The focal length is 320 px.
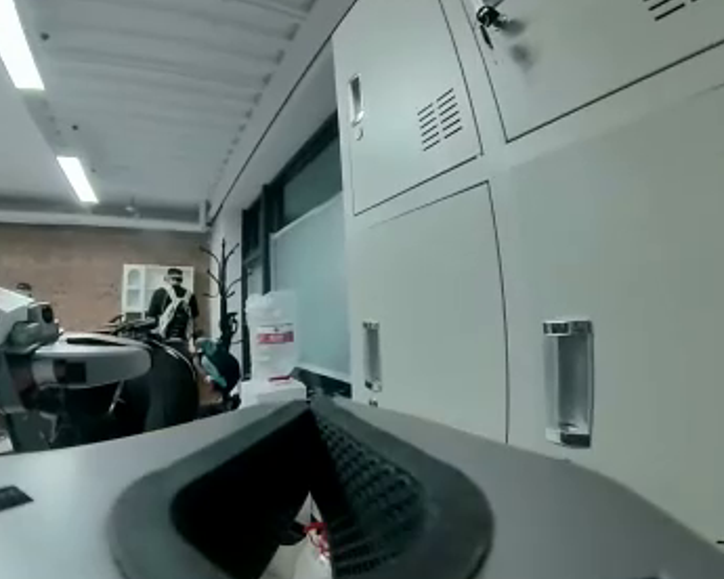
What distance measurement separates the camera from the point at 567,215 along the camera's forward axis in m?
0.251

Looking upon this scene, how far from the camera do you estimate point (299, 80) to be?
5.625 ft

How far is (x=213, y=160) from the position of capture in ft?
9.902

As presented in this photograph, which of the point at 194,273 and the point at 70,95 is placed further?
the point at 194,273

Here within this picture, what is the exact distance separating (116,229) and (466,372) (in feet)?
16.408

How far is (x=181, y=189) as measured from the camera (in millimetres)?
3679

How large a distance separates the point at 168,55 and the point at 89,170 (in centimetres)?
221.0

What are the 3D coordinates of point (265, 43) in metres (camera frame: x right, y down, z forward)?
(-0.569, -1.545, 1.570)

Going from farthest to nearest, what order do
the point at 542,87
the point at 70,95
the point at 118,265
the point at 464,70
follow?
the point at 118,265 → the point at 70,95 → the point at 464,70 → the point at 542,87

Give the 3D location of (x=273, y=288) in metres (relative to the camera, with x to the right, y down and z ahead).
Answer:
(-0.876, 0.000, 3.094)

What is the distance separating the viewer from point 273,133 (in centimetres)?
219.4

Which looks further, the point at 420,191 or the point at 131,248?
the point at 131,248

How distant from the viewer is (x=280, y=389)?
62.09 inches

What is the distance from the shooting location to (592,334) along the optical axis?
9.37 inches

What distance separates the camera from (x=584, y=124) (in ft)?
0.743

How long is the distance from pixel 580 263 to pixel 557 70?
0.579 feet

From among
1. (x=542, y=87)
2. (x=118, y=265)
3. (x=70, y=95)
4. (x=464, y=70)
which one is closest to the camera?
(x=542, y=87)

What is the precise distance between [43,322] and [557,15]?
574 millimetres

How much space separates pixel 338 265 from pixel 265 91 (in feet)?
4.738

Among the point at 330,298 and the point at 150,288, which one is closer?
the point at 330,298

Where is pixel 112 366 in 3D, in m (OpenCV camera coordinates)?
(-0.212, 0.073, 0.224)

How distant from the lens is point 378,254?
0.475 meters

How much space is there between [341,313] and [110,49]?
232.2 centimetres
